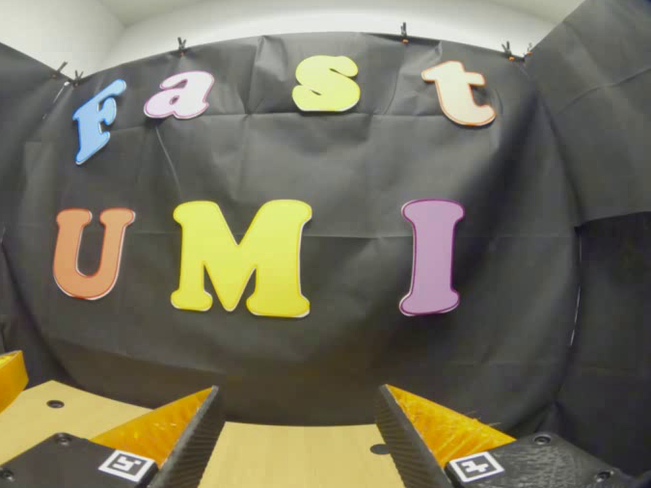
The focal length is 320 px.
What's the depth of the surface at [171, 335] in this frame? Answer: 66.8 cm
how far away is the surface at [174, 312] from the camera in this shot Answer: 68.2 cm
Next, the distance between the surface at [197, 118] and the surface at [158, 447]. Answer: 92.4 cm
Which is at less depth: the surface at [222, 261] or the surface at [158, 447]? Answer: the surface at [158, 447]
Camera-to-surface at [197, 118] range? Answer: 78.2 cm
Estimate the distance from the camera to the surface at [321, 326]. Answer: 69.1 cm
